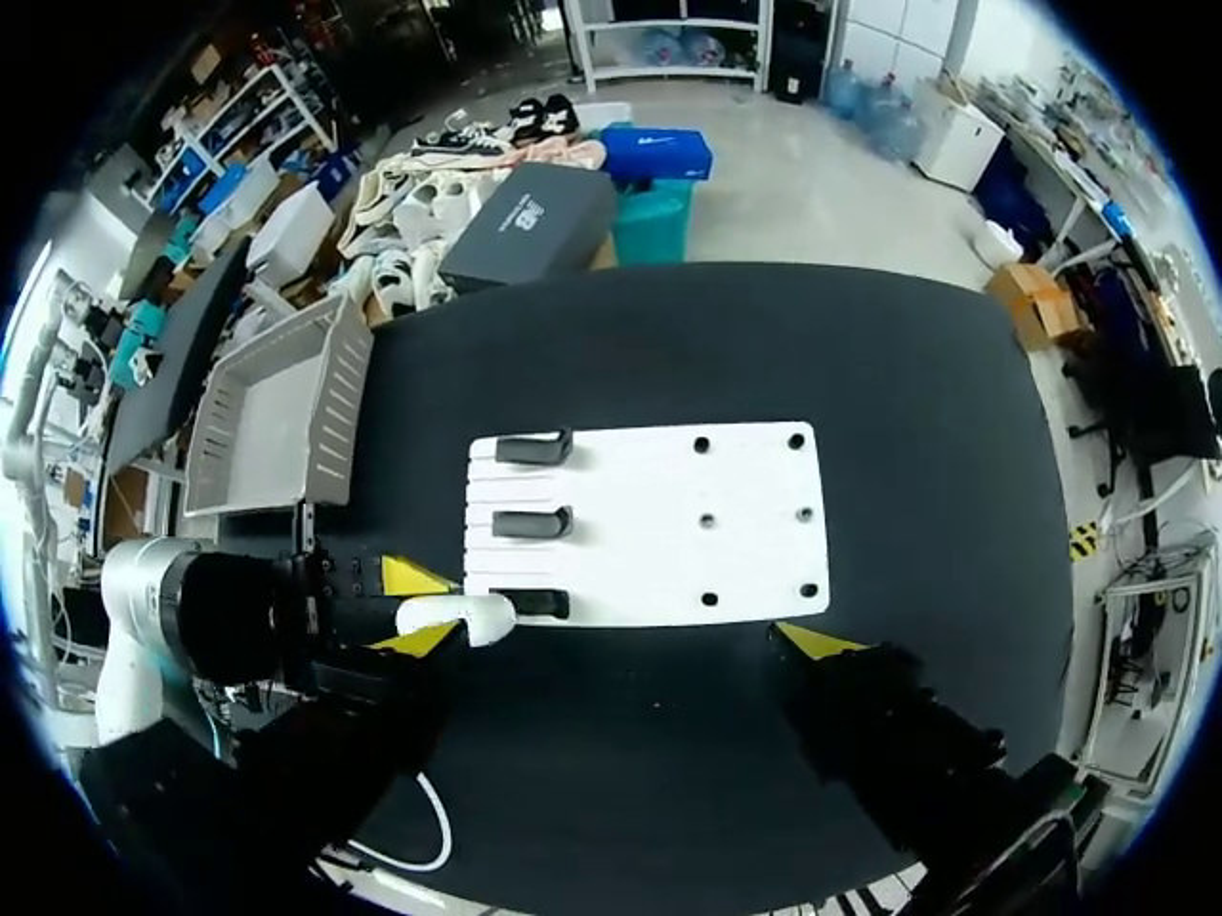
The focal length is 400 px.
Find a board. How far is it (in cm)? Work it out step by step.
Position in the image: (659, 525)
Endpoints: (640, 428), (647, 626)
Apparent size = √((647 − 640)² + (626 − 428)²) = 198 px
True size ≈ 15.8 cm
Depth = focal length × true size / apparent size = 400 × 15.8 / 198 = 31.9 cm
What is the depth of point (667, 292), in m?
0.368
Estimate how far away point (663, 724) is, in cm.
27.9
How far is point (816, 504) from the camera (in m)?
0.297
